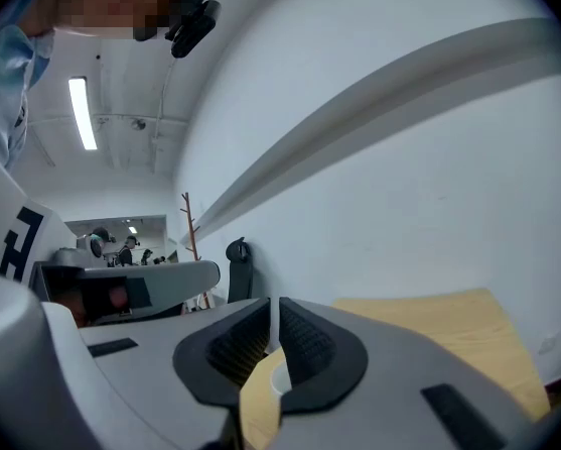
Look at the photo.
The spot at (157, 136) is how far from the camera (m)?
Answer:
Roughly 1.795 metres.
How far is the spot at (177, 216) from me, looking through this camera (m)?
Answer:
Maybe 2.670 metres.
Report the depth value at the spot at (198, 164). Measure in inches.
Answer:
It's about 56.8 inches away.
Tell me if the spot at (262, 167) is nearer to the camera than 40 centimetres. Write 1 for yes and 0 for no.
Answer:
0
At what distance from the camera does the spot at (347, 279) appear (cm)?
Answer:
The camera is 62.4 centimetres from the spot at (347, 279).
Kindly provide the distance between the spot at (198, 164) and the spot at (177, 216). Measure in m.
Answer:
1.764 metres
